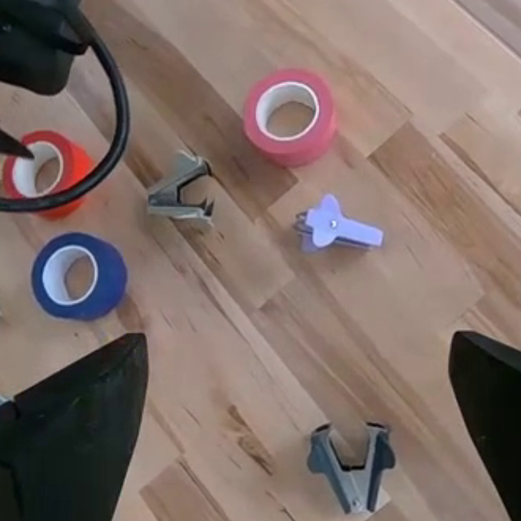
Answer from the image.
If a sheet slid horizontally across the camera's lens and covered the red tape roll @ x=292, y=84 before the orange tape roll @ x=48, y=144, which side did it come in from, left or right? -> Right
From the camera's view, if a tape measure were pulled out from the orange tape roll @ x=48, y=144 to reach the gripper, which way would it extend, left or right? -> Right
